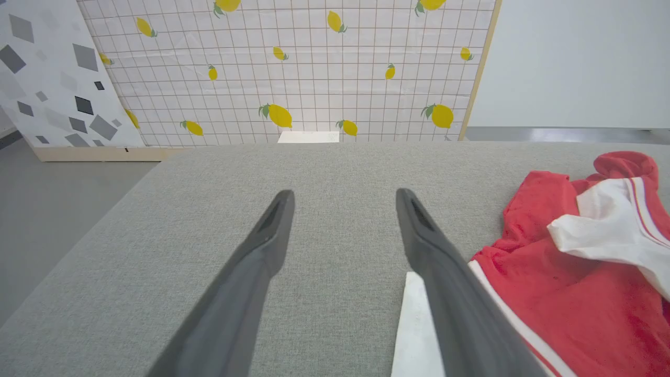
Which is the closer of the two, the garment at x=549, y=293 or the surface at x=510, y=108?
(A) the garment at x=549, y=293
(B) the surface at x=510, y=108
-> A
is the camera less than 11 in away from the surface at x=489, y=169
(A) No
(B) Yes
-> A
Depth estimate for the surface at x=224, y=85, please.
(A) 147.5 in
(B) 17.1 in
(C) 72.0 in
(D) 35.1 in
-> D
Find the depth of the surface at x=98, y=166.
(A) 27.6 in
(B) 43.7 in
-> B
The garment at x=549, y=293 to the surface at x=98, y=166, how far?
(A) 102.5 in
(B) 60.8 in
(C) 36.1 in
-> B
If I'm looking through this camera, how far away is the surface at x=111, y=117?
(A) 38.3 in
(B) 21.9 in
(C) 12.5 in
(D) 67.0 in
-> A
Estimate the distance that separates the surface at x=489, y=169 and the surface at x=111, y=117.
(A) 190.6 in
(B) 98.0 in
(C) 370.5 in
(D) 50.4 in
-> D
